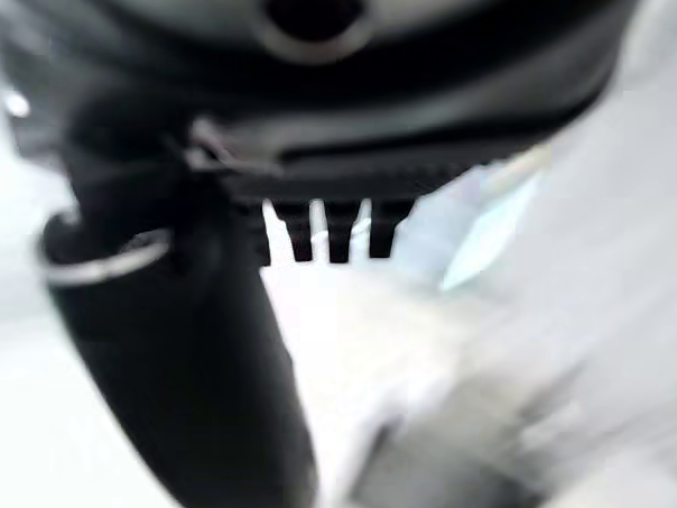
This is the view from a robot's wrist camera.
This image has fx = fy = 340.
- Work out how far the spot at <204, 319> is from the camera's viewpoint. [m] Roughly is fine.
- 0.06 meters
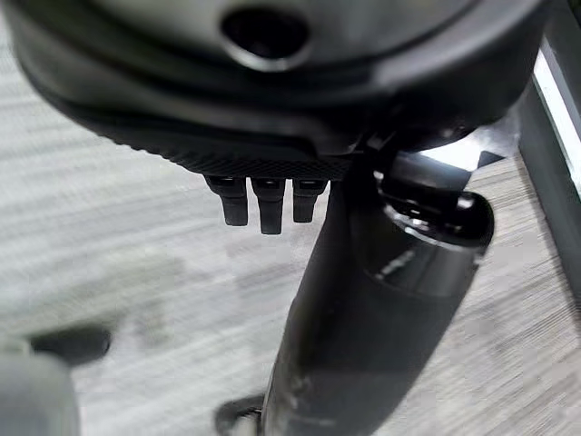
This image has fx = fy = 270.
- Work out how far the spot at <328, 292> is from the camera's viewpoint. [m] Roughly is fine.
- 0.08 meters
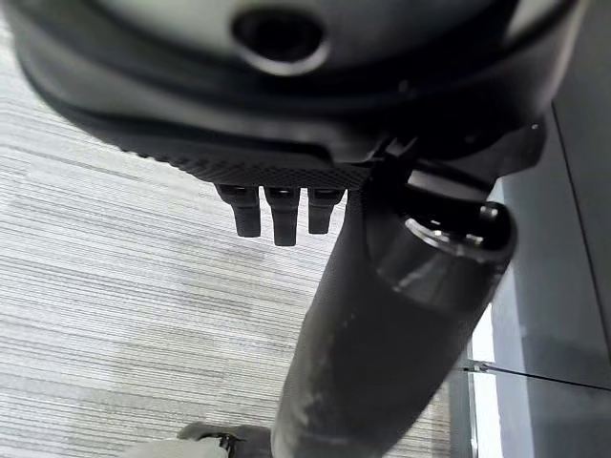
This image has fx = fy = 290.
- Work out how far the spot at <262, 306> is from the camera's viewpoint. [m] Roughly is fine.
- 0.54 meters
